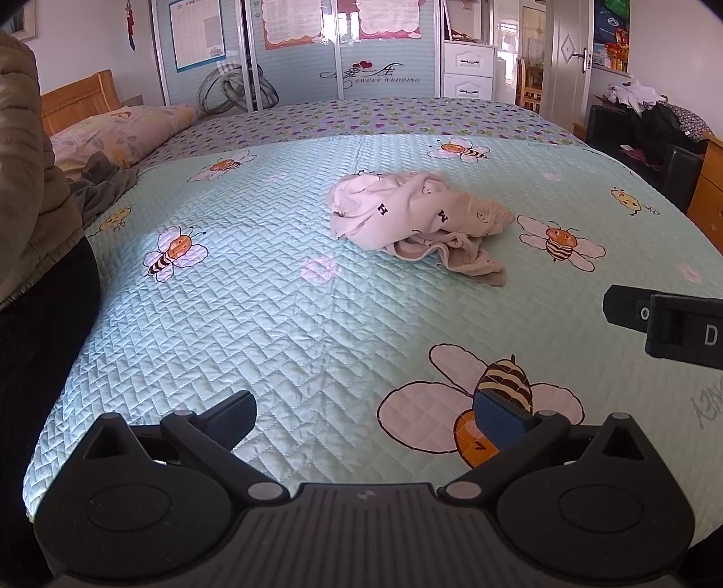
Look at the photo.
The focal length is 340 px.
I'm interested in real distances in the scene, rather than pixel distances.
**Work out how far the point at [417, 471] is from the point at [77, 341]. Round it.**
45 cm.

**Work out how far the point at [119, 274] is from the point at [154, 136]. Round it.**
104 cm.

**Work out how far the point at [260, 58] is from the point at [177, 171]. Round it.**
178 cm.

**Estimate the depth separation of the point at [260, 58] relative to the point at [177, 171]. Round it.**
104 cm.

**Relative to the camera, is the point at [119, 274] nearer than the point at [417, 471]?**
No.

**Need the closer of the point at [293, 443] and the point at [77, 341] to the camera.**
The point at [293, 443].

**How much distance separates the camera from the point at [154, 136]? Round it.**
108 cm.

